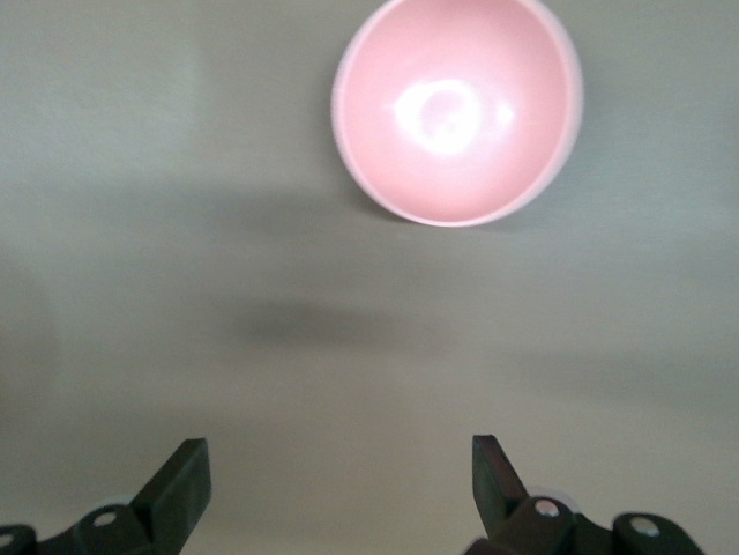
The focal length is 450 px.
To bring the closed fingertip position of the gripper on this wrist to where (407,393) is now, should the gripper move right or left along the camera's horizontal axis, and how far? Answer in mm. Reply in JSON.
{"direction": "right", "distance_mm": 37}

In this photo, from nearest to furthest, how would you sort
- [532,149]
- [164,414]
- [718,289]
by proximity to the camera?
[532,149]
[718,289]
[164,414]

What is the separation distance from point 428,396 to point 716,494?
0.22 m

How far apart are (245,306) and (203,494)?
20.3 cm

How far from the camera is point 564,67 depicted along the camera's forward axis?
23.8 cm

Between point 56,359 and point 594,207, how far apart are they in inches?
16.73

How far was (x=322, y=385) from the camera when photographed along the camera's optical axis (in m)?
0.34

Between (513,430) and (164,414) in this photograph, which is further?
(164,414)

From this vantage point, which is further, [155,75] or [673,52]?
[155,75]

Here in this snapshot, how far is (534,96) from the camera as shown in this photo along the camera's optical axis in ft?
0.86

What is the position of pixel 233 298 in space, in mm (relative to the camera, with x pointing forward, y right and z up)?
(336, -104, -15)

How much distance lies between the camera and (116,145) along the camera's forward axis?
12.80 inches

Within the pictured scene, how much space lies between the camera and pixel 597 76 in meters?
0.28

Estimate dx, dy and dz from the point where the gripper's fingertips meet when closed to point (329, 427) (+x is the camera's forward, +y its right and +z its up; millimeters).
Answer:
(182, -22, -55)

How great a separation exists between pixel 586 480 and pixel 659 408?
2.96 inches

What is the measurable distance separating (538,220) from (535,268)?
3.3 centimetres

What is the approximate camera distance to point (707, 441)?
12.47 inches

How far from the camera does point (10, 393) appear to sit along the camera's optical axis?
36.7cm

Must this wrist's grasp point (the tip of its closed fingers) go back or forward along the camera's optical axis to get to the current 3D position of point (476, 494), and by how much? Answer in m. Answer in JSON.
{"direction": "back", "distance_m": 0.018}

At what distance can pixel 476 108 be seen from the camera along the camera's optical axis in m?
0.29

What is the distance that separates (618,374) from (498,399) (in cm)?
8.6

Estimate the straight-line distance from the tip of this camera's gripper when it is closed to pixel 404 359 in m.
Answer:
0.17

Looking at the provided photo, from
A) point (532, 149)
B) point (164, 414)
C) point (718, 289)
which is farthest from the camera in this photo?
point (164, 414)

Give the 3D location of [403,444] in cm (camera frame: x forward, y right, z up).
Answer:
(34.2, 2.4, -12.6)

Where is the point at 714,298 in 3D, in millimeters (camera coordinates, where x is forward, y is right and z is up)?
(301, 232, -13)

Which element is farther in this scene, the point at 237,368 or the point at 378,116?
the point at 237,368

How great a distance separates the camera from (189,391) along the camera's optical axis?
352 millimetres
